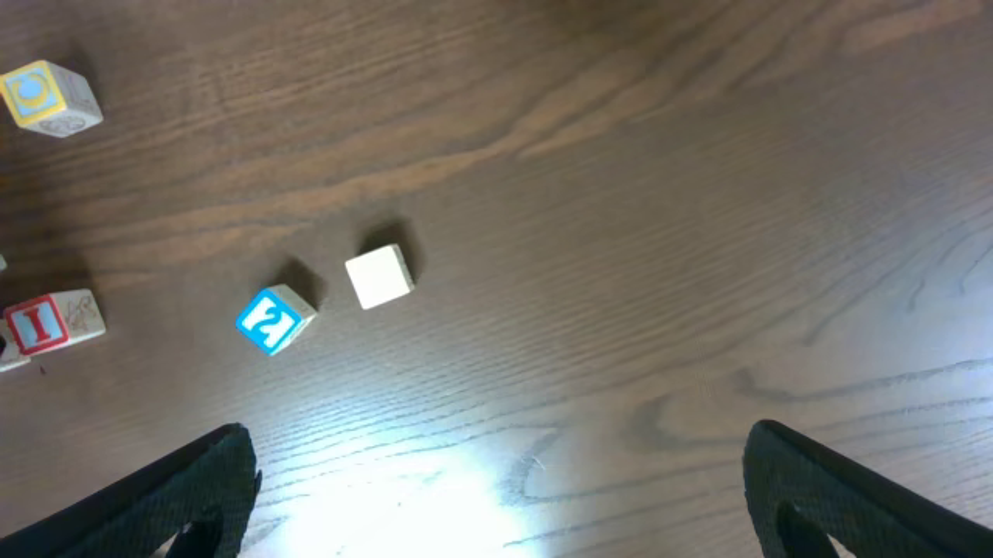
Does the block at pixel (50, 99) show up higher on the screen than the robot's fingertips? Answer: yes
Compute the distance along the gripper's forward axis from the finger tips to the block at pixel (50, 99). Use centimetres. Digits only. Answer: 22.3
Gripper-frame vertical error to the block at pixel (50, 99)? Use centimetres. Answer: up by 4.5
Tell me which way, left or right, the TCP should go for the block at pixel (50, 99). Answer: left
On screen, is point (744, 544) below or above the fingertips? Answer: below
